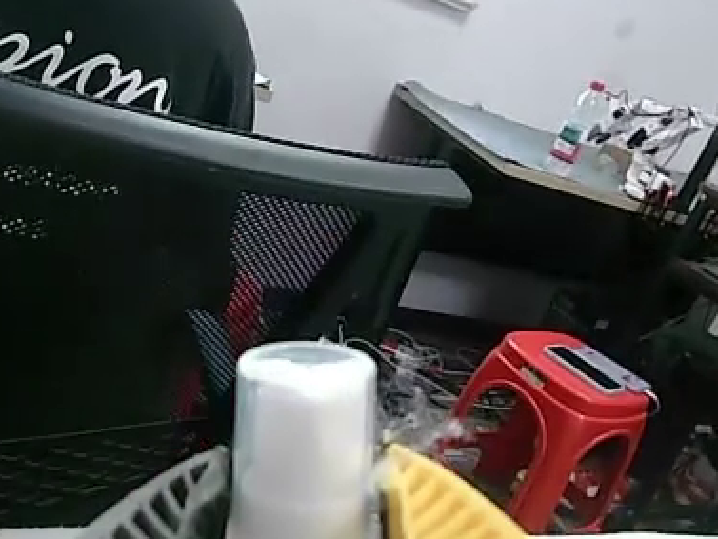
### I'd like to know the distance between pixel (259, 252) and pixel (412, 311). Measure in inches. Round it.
I get 74in.

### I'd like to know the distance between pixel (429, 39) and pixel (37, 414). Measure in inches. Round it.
I get 70in.

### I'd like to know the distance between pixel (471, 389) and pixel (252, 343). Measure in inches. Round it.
I get 48in.

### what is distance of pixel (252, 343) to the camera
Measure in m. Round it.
It's 0.56m away.

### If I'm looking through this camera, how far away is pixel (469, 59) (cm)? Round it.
About 220cm from the camera.

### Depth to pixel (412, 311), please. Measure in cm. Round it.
234cm, roughly.

